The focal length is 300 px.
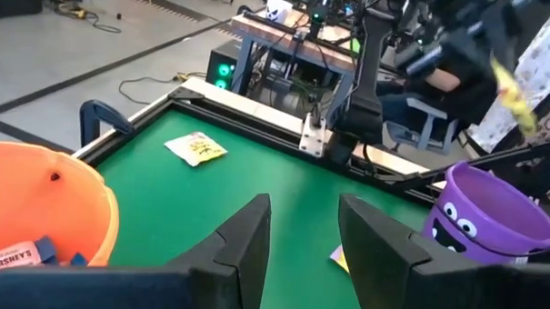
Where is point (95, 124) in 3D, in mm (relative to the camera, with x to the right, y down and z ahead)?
(-308, -51, 511)

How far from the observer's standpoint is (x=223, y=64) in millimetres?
2132

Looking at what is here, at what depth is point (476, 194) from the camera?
51.5cm

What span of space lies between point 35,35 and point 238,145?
3062mm

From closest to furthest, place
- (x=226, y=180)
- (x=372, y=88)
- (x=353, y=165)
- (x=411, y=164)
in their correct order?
1. (x=226, y=180)
2. (x=372, y=88)
3. (x=353, y=165)
4. (x=411, y=164)

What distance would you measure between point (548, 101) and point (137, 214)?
3.802 meters

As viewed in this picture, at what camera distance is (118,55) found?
278.2 cm

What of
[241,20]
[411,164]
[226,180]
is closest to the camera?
[226,180]

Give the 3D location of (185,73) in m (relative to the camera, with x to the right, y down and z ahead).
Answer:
(-0.869, -0.795, 2.899)

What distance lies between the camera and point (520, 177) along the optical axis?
0.547 metres

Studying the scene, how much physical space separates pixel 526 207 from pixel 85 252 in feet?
2.065

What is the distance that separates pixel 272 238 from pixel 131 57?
294.7cm

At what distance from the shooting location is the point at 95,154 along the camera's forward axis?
43.9cm

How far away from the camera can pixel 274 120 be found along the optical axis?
0.721 m

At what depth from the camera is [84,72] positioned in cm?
238.0

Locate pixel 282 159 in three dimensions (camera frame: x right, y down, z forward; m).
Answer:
(0.015, 0.010, 0.602)

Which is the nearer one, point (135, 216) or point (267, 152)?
point (135, 216)

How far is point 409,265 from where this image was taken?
0.192 ft

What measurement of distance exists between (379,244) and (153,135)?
20.93 inches

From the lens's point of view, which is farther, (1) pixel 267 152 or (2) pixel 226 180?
(1) pixel 267 152

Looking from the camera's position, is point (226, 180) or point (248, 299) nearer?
point (248, 299)

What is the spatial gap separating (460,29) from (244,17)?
1506 mm

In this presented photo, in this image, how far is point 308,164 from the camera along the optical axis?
2.026ft
